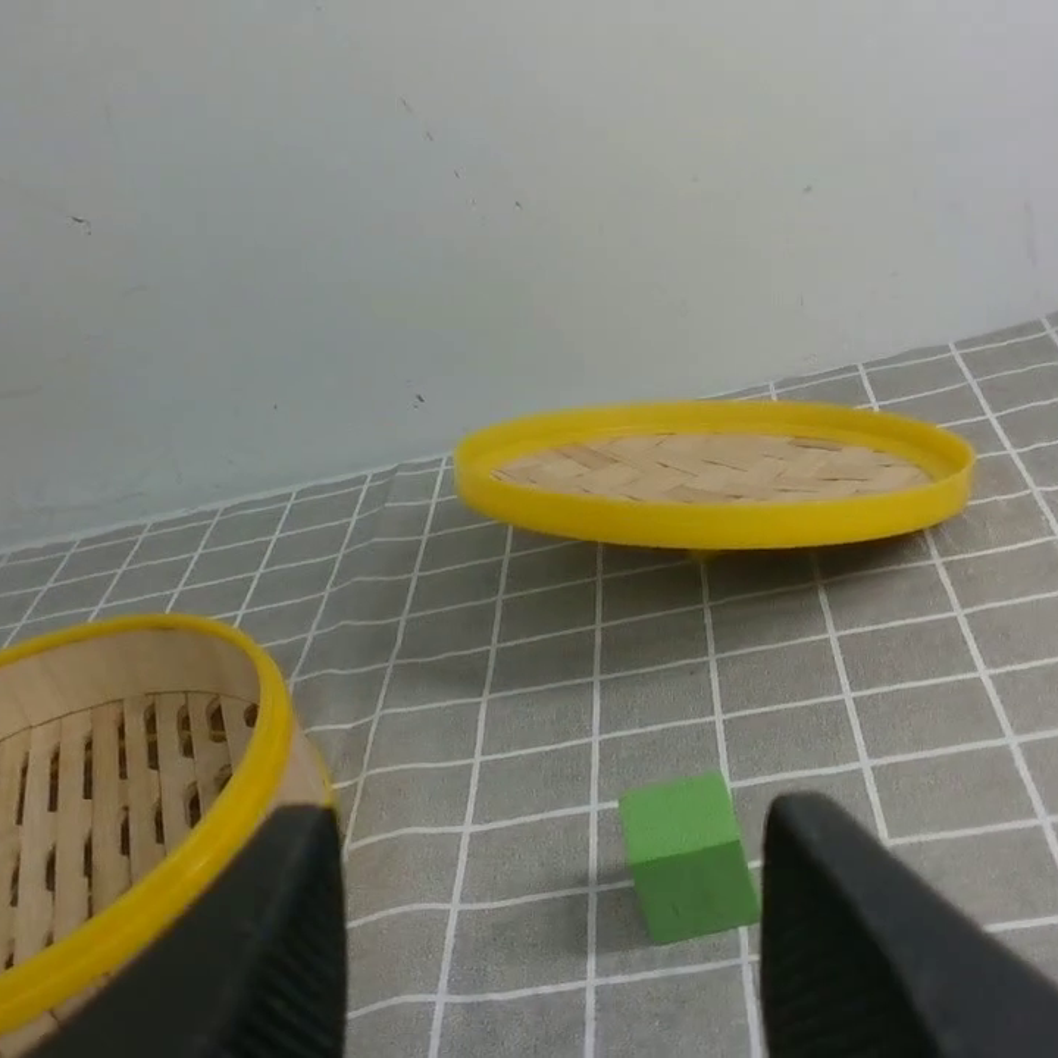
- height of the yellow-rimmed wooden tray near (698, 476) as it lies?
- 87 millimetres
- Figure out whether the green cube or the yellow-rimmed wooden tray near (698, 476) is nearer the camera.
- the green cube
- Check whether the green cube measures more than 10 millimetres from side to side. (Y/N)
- Y
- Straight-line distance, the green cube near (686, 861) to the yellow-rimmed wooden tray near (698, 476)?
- 263 millimetres
